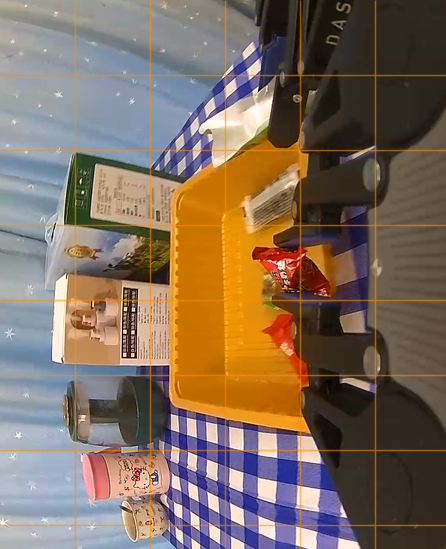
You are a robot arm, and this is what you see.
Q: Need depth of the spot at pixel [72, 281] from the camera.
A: 17.1 in
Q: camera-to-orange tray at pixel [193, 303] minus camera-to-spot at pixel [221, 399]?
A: 3.0 in
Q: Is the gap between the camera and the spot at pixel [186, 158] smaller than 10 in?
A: no
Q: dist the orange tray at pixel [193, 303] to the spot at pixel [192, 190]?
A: 5.5 in
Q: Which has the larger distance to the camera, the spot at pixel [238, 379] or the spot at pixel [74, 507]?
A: the spot at pixel [74, 507]
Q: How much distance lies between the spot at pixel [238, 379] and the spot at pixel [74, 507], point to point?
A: 29.1 in
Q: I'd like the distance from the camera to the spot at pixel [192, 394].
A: 13.5 in
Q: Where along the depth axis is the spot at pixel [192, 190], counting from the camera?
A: 15.4 in
